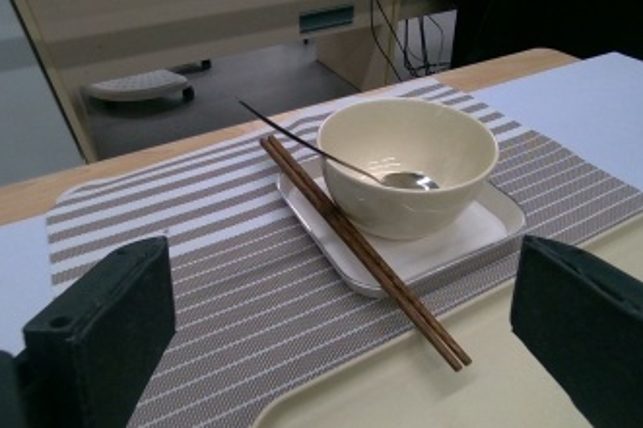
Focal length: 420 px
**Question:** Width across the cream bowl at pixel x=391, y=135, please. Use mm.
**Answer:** 110mm

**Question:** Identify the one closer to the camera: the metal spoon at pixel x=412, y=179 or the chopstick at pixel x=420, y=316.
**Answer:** The chopstick

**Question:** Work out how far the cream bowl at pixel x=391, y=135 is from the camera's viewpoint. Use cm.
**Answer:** 33.5cm

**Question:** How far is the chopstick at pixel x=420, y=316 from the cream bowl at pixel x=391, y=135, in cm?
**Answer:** 15.8cm

